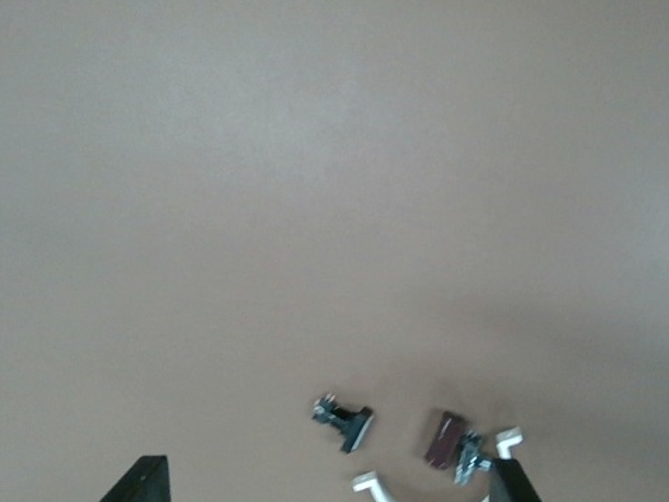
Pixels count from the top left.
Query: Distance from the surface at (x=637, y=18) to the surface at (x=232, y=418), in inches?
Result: They're about 24.7 in apart.
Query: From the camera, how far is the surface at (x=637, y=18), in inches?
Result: Its depth is about 21.8 in.
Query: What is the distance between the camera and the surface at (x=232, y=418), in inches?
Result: I'd estimate 25.7 in.
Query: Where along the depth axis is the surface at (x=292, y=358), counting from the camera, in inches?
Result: 25.0 in, roughly.
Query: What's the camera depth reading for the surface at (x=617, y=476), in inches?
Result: It's roughly 23.1 in from the lens.
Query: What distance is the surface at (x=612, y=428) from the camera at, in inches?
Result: The surface at (x=612, y=428) sits about 23.0 in away.
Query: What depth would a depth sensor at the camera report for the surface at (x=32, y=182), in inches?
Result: The camera is 26.3 in from the surface at (x=32, y=182).
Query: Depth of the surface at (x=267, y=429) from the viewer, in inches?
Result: Roughly 25.5 in from the viewpoint.
